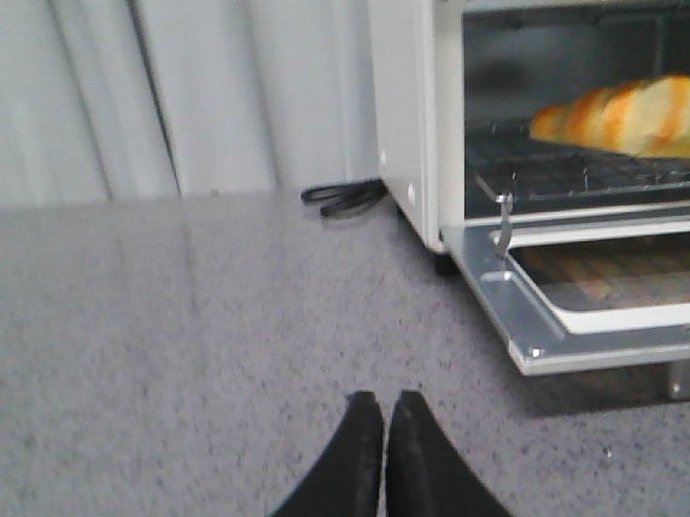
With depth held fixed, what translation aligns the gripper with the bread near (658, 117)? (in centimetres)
Right 17.2 cm, then up 2.8 cm.
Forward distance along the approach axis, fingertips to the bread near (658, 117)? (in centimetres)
27.9 cm.
